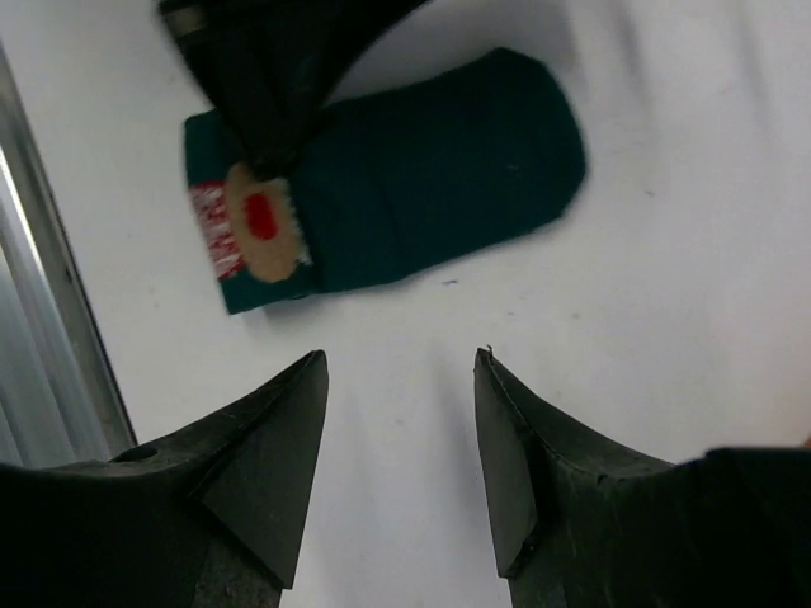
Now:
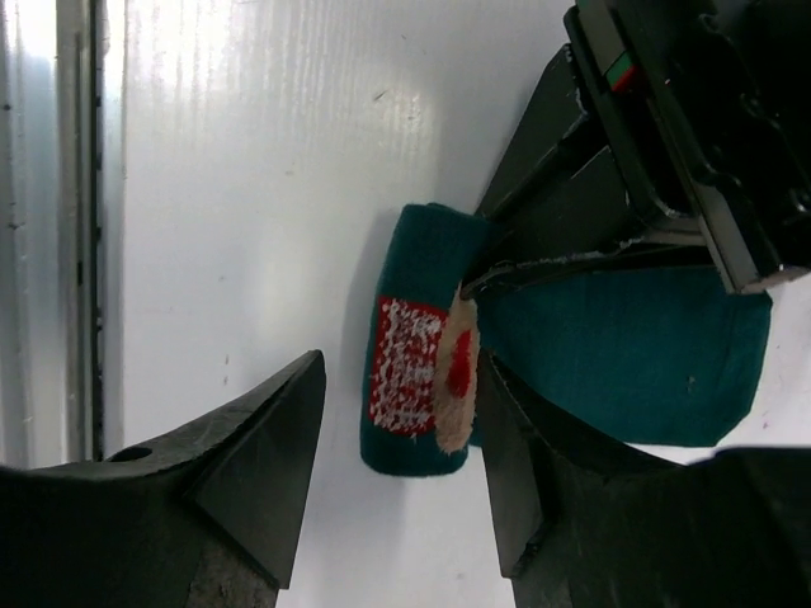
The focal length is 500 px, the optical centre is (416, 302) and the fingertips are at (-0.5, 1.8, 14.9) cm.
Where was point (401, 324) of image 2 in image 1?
[200, 202]
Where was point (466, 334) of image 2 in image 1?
[257, 195]
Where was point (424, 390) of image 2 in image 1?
[229, 238]
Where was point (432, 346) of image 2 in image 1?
[221, 207]
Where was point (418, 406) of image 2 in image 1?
[228, 252]
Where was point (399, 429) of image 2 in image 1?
[224, 273]
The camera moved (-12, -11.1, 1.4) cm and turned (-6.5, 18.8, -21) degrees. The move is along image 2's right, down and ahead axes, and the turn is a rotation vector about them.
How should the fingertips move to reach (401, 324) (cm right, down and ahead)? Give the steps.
Same point in image 1: (200, 202)
Lens distortion: small
Corrected for the turn = (200, 202) rotated by (6.5, -18.8, 21) degrees = (34, -14)
Shift in x = 34 - 401 = -367 px
Pixels from centre = 34 - 416 = -382 px
Depth = (focal length * move right - pixels from centre * move ahead) / shift = (500 * (-12) - (-382) * 1.4) / (-367) = (-6000 - (-534.8)) / (-367) = -5465.2 / (-367) = 14.9 cm
Right of the camera = (x - centre x) * depth / focal length = (401 - 416) * 14.9 / 500 = -0.4 cm
Down from the camera = (y - centre y) * depth / focal length = (324 - 302) * 14.9 / 500 = 0.7 cm
Offset = (right, down, depth) - fingertips = (-0.4, 0.7, 14.9) - (-0.5, 1.8, 14.9) = (0.1, -1.1, 0.0) cm
Between the fingers? maybe
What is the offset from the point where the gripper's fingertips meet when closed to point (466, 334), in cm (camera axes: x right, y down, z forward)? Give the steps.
Same point in image 1: (257, 195)
Lens distortion: small
Corrected for the turn = (257, 195) rotated by (6.5, -18.8, 21) degrees = (115, 16)
Shift in x = 115 - 466 = -351 px
Pixels from centre = 115 - 416 = -301 px
Depth = (focal length * move right - pixels from centre * move ahead) / shift = (500 * (-12) - (-301) * 1.4) / (-351) = (-6000 - (-421.4)) / (-351) = -5578.6 / (-351) = 15.9 cm
Right of the camera = (x - centre x) * depth / focal length = (466 - 416) * 15.9 / 500 = 1.6 cm
Down from the camera = (y - centre y) * depth / focal length = (334 - 302) * 15.9 / 500 = 1.0 cm
Offset = (right, down, depth) - fingertips = (1.6, 1.0, 15.9) - (-0.5, 1.8, 14.9) = (2.1, -0.8, 1.0) cm
Between the fingers? maybe
